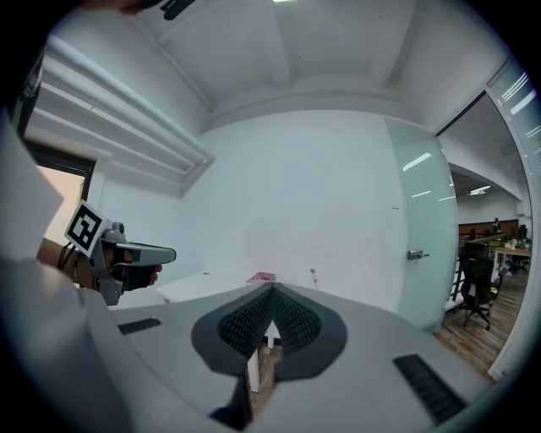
Query: From the camera, how far is the spot at pixel (311, 224)?
Result: 1062 mm.
Query: Depth reading at the spot at pixel (254, 307)?
Result: 77 mm.
Query: closer one? the spot at pixel (200, 240) / the spot at pixel (375, 292)
Result: The spot at pixel (375, 292).
Query: Give me the range from the camera to the spot at pixel (167, 133).
Result: 886 mm.
Query: In this picture, how far from the camera is the spot at pixel (278, 128)?
Result: 1209 mm.
